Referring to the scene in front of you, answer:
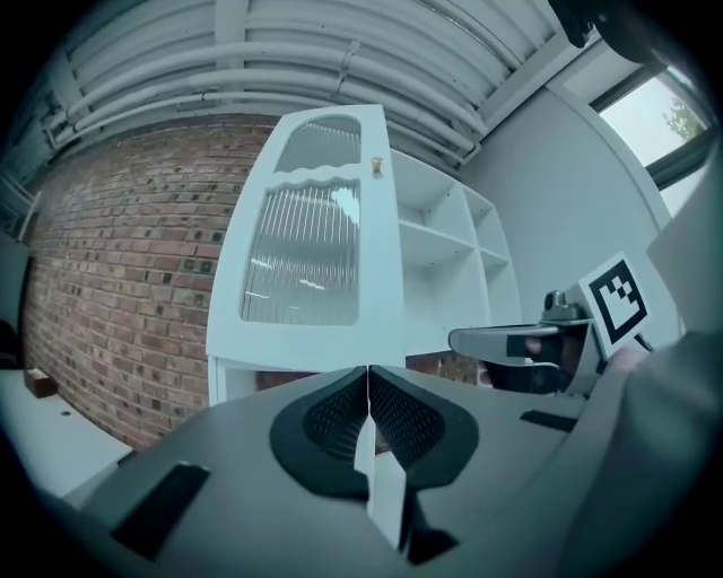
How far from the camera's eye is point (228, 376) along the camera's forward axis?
0.764 feet

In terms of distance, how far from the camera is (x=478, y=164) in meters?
1.056

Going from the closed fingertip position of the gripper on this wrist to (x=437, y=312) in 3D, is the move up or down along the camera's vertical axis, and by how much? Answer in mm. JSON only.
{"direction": "down", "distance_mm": 52}

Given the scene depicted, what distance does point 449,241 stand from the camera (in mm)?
493

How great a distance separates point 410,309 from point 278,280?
19.93 inches

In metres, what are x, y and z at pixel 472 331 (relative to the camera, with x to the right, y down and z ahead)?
(0.104, 0.042, 0.142)

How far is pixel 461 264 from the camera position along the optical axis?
1.879 feet

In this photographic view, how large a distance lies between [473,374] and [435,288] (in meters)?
0.588

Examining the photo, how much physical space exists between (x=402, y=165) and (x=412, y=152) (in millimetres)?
795

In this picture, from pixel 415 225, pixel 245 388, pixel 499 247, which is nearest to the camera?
pixel 245 388

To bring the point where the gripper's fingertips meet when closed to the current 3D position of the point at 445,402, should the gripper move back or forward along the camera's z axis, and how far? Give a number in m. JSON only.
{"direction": "back", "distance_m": 0.049}

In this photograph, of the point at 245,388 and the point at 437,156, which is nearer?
the point at 245,388

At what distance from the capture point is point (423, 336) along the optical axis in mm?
641

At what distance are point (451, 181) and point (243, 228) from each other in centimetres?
75.3

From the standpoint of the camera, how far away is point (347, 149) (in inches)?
15.78

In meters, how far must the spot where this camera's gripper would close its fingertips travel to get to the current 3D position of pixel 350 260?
0.241

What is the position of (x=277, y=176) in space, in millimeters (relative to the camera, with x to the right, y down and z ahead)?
(-187, -241, 312)

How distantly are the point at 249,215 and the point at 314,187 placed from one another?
14.8cm

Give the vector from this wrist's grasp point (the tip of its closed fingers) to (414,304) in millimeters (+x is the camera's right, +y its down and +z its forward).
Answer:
(194, 17, 548)

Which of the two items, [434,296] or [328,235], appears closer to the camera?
[328,235]

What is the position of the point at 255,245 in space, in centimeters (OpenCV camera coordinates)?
(-19.2, -7.4, 27.2)

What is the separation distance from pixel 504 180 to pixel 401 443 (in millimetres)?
1511

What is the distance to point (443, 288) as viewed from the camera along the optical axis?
0.646 m

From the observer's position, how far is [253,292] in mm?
256

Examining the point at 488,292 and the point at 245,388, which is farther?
the point at 488,292

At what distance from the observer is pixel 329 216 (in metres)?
0.332

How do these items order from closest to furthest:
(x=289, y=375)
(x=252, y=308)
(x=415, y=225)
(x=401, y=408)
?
(x=401, y=408) → (x=252, y=308) → (x=415, y=225) → (x=289, y=375)
